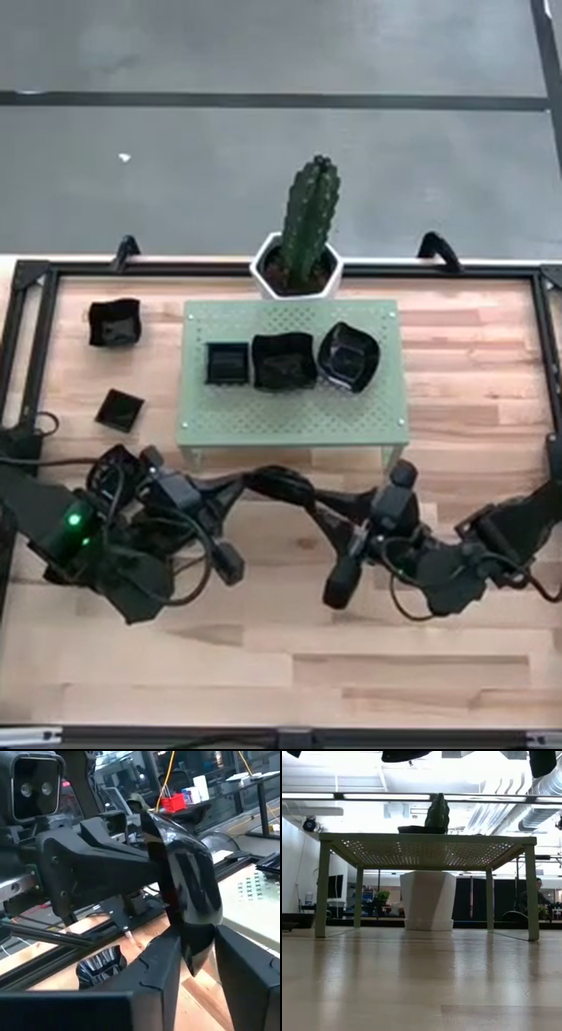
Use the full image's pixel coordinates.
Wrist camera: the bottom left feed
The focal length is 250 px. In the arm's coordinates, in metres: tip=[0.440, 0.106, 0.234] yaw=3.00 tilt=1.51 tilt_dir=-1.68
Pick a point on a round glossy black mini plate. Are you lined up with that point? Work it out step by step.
Round glossy black mini plate: at (184, 883)
Going straight down, the gripper lands at: (200, 933)
Error right in the image ≈ 0.001 m
Error up in the image ≈ 0.001 m
Image right, in the arm's axes = (cos(yaw), sin(yaw)) = (cos(3.00), sin(3.00)) = (-0.990, 0.141)
Image up, in the arm's axes = (-sin(yaw), cos(yaw)) = (-0.141, -0.990)
Move = error right × image right + error up × image up = 0.001 × (-0.990, 0.141) + 0.001 × (-0.141, -0.990) = (-0.001, -0.001) m
Goal = tip + move = (0.440, 0.106) + (-0.001, -0.001) = (0.439, 0.105) m
Distance to move = √((-0.001)² + (-0.001)²) = 0.001 m
Lined up (within 0.02 m)? 0.001 < 0.02, so yes
